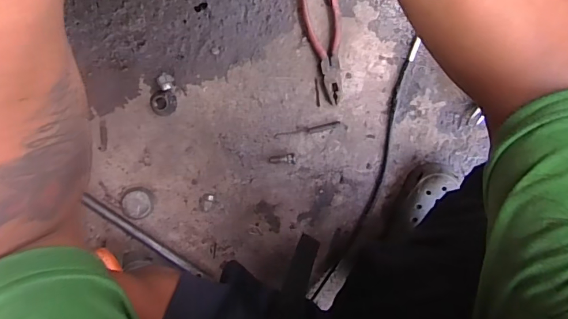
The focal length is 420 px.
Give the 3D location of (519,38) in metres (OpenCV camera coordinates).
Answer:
(0.142, -0.073, 0.256)

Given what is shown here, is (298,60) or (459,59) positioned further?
(298,60)

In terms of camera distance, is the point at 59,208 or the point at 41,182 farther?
the point at 59,208

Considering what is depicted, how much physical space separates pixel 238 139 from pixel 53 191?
441 millimetres

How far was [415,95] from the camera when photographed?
685 mm

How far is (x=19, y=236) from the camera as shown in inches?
9.96

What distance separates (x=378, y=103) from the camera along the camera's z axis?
2.245ft

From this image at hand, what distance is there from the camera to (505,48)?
0.263 m

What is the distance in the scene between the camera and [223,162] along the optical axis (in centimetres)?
69.1

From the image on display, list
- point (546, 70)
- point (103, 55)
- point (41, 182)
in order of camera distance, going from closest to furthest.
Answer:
point (41, 182) → point (546, 70) → point (103, 55)

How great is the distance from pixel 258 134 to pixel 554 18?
1.572 ft

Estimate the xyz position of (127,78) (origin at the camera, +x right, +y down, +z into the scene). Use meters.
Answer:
(-0.247, -0.128, 0.669)

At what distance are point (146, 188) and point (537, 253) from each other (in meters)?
0.588

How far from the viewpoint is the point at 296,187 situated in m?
0.700

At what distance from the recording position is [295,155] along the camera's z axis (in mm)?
694

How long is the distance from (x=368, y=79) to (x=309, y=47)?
0.107 m

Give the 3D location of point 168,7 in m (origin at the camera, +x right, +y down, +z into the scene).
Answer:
(-0.179, -0.235, 0.657)

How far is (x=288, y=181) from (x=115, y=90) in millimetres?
311

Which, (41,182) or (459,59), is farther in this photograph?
(459,59)

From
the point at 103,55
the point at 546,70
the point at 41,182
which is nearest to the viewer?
the point at 41,182

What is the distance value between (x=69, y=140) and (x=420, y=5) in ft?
0.746

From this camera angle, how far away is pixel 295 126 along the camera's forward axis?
68.6 centimetres

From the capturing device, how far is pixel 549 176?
239 millimetres
